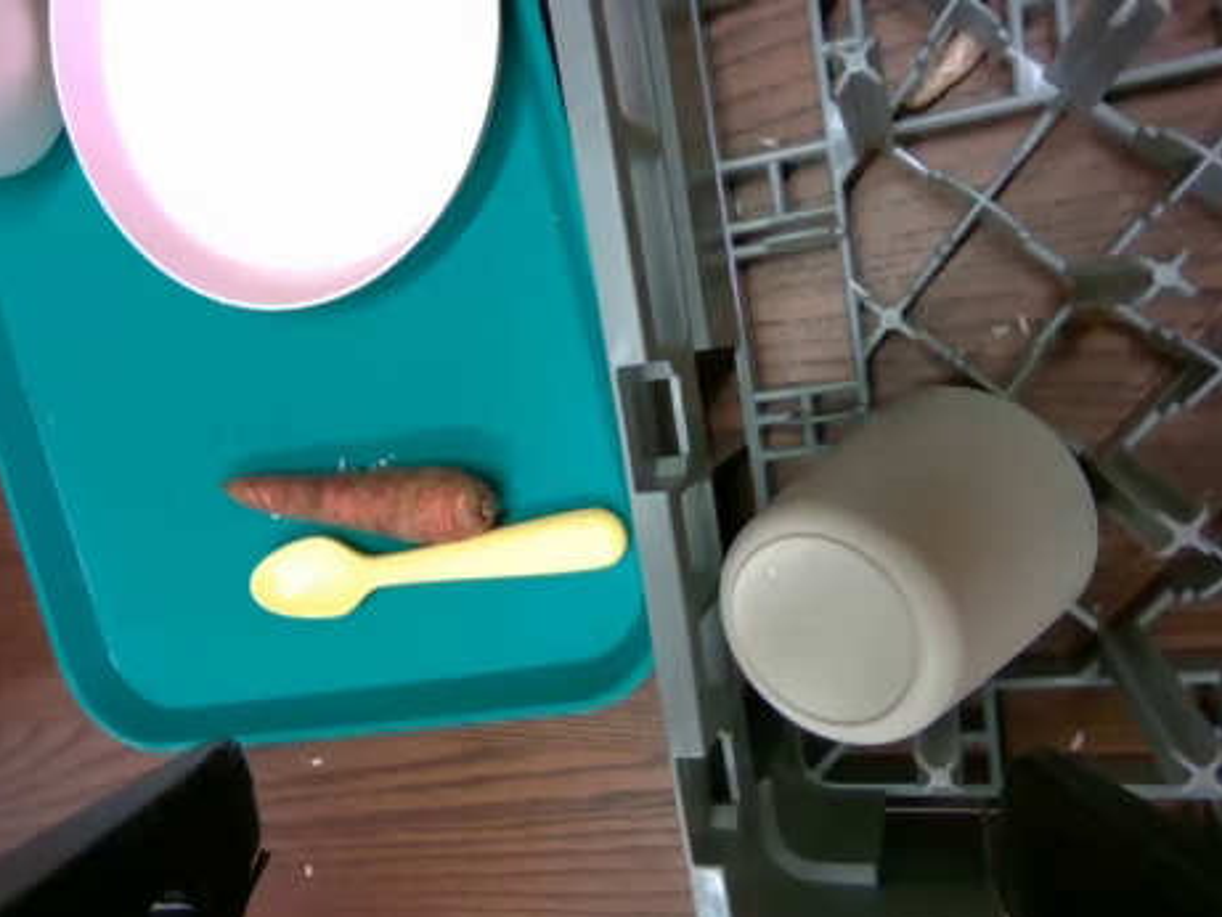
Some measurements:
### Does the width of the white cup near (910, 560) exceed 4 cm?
yes

